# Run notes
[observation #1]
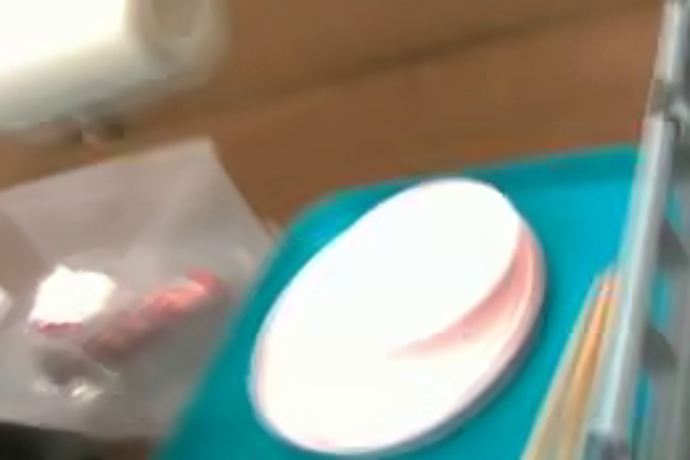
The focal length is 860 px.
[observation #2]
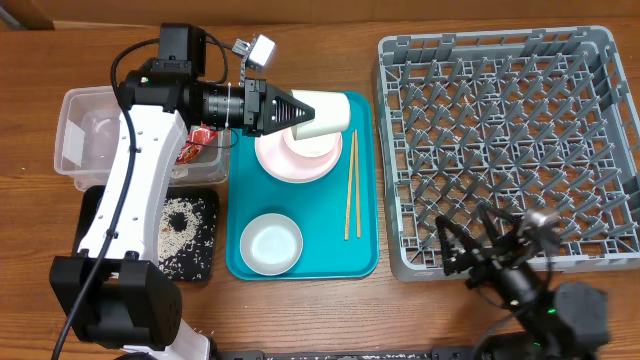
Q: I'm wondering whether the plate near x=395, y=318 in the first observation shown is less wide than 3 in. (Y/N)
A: N
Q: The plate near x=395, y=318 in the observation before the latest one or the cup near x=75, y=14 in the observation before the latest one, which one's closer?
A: the cup
